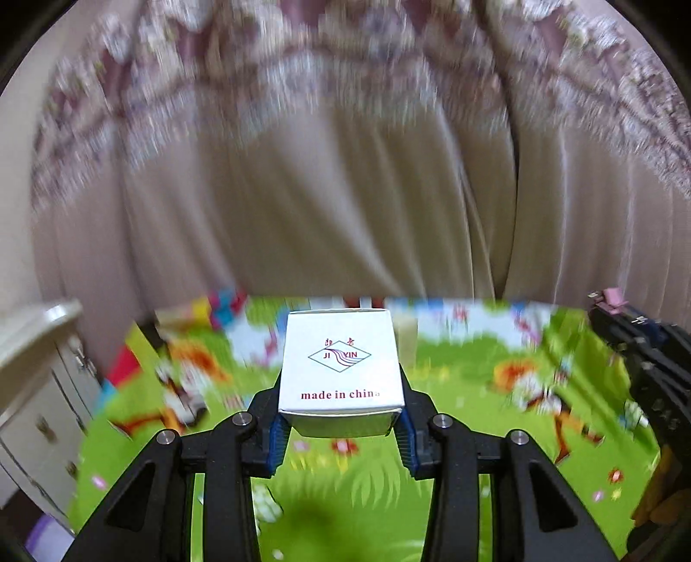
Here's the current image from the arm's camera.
Can you tell how far the surface at (505, 422) is from the camera?
(A) 21.2 cm
(B) 30.5 cm
B
What's the z-distance of the surface at (525, 318) from the camera?
(A) 9.4 cm
(B) 17.0 cm
(C) 30.5 cm
(D) 54.7 cm
D
depth from camera for the surface at (480, 306)
(A) 33.9 cm
(B) 60.7 cm
B
